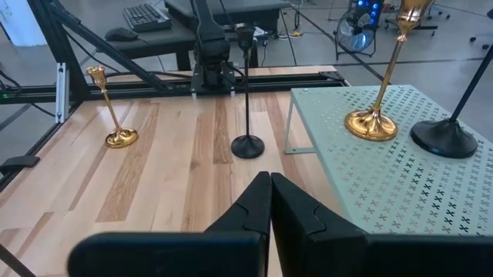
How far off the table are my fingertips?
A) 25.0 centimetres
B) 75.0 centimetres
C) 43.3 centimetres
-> A
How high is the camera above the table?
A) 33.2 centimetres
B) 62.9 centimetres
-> A
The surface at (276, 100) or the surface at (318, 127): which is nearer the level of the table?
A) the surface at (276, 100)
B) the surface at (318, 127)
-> A
